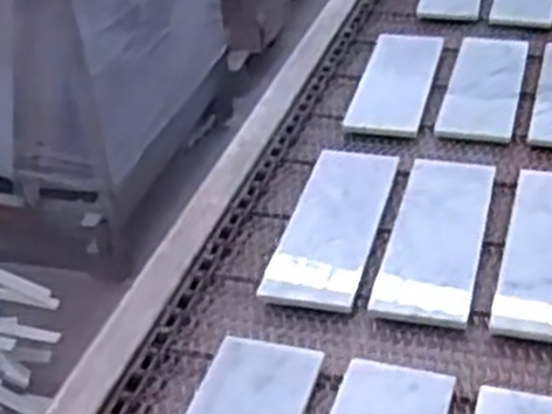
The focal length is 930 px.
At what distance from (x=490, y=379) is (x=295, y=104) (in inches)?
25.62

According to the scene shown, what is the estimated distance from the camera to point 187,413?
886 mm

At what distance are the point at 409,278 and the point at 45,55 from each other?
4.678ft

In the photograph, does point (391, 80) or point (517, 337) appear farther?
point (391, 80)

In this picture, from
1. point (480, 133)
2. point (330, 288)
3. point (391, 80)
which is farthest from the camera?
point (391, 80)

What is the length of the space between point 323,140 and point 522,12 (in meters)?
0.643

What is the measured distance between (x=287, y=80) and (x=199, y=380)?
2.446 feet

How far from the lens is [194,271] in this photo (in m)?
1.094

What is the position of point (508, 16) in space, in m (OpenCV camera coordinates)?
(0.434, -0.352, 1.765)

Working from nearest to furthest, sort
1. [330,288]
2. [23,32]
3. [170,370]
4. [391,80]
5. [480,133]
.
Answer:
1. [170,370]
2. [330,288]
3. [480,133]
4. [391,80]
5. [23,32]

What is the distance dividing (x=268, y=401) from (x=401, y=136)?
0.603 metres

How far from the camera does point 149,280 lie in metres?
1.102

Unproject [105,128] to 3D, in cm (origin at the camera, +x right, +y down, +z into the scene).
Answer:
(-41.7, -19.1, 234.9)

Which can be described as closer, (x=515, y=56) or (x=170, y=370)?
(x=170, y=370)

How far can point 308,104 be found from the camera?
145.5cm

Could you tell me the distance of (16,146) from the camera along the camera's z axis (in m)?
2.402

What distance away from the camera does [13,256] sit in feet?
8.412

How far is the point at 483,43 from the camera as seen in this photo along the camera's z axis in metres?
1.603

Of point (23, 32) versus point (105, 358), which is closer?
point (105, 358)

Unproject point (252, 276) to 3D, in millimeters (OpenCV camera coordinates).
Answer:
(-27, 81, 1075)

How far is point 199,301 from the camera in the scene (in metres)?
1.044

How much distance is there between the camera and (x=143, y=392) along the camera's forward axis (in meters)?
0.922

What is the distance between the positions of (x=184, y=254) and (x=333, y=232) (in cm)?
18.3
